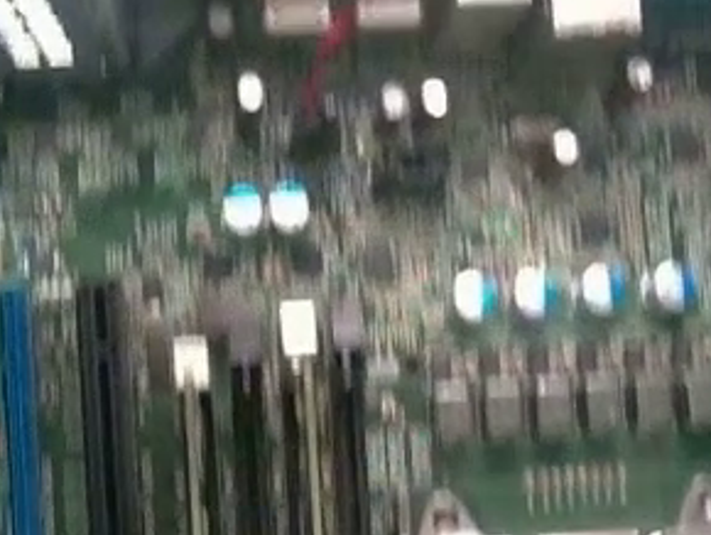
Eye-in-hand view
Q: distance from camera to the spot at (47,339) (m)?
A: I'd estimate 0.197 meters.
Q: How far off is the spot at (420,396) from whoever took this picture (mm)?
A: It's roughly 203 millimeters from the lens.
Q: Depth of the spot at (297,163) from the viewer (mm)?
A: About 208 millimeters.
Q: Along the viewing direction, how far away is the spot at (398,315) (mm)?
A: Its depth is about 205 millimeters.
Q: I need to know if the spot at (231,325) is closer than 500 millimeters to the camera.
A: yes
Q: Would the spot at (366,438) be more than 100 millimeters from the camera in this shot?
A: yes
